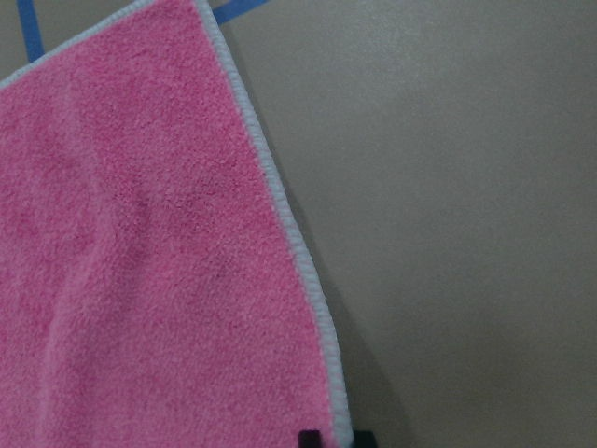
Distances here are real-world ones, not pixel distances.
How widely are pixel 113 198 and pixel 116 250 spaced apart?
0.025 meters

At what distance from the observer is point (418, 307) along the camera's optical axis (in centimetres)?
16.3

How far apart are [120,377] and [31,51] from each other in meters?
0.182

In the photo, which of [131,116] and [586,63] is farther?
[131,116]

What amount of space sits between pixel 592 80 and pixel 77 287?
8.98 inches

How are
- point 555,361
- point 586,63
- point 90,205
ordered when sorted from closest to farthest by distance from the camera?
point 555,361, point 586,63, point 90,205

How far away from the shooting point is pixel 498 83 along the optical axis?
176 millimetres

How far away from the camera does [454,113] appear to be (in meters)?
0.177

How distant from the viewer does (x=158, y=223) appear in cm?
19.2

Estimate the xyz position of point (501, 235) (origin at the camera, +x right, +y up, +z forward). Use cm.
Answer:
(7.7, -0.5, 16.3)

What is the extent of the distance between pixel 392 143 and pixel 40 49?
19.6cm

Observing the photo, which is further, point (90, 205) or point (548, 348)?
point (90, 205)

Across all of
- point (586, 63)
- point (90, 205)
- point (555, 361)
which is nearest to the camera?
point (555, 361)

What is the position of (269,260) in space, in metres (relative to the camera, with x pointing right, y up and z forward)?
(-0.012, -0.016, 0.177)

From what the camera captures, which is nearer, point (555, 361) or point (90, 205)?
point (555, 361)

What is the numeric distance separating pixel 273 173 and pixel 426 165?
0.210 ft

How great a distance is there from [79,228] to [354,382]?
0.140 meters

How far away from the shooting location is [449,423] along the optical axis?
0.501 ft

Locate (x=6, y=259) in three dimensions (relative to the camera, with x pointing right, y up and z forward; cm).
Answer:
(-13.9, -1.7, 20.3)

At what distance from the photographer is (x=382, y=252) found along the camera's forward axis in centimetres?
17.0

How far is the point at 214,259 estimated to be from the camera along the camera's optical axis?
18.0cm

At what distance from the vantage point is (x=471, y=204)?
0.167 metres

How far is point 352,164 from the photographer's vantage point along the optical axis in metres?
0.181
